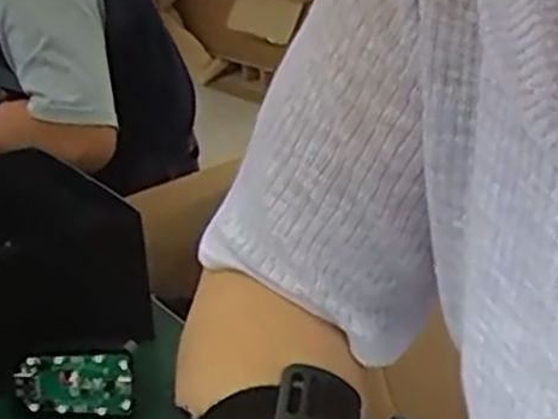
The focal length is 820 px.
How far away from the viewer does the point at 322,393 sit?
29.3 cm

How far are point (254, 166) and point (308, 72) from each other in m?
0.054

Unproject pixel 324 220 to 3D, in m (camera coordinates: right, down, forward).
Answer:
(0.017, 0.004, 0.305)

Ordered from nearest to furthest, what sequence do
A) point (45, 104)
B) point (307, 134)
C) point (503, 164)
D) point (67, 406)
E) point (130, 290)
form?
point (503, 164) < point (307, 134) < point (67, 406) < point (130, 290) < point (45, 104)

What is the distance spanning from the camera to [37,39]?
33.09 inches

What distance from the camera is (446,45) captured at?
24.0cm

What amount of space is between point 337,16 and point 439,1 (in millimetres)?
49

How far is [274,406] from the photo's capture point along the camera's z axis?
291 mm

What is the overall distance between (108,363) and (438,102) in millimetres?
255

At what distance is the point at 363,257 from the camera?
308mm

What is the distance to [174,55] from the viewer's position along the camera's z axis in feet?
3.437

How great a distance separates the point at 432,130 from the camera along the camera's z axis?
0.251 metres

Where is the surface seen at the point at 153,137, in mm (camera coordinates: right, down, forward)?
(-154, -88, 1018)

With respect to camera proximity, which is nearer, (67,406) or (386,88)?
(386,88)

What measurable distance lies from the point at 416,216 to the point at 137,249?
0.802 feet

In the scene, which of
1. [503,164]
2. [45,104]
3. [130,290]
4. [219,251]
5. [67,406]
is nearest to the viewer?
[503,164]

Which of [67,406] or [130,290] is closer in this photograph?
[67,406]

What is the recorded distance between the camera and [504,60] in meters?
0.204

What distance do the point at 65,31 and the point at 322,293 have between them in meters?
0.622

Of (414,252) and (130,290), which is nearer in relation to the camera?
(414,252)

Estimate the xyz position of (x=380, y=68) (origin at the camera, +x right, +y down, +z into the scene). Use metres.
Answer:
(0.033, -0.046, 0.267)

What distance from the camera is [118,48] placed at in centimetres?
92.1

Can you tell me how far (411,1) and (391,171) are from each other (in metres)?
0.060
